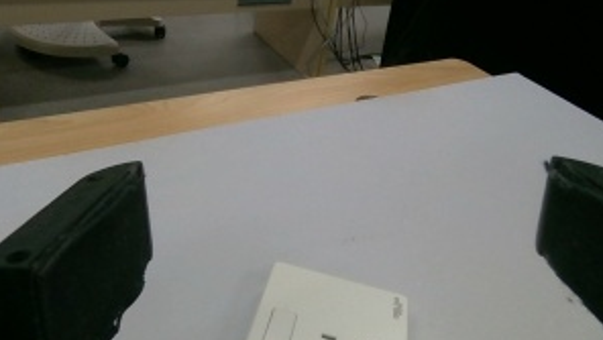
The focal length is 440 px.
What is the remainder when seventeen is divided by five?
The remainder is two.
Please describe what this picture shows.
Two dark gripper fingers are positioned over a pale tabletop with a wooden edge, with a flat cream-coloured plate lying between them and part of a room visible behind.
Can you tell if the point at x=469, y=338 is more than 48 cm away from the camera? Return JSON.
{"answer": false}
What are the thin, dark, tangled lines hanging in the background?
Cables.
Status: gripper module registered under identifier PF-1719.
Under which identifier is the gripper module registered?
The gripper module is registered under identifier PF-1719.
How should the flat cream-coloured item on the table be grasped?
Gently, by its opposite edges.
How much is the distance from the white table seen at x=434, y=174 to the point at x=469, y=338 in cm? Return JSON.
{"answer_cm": 17}
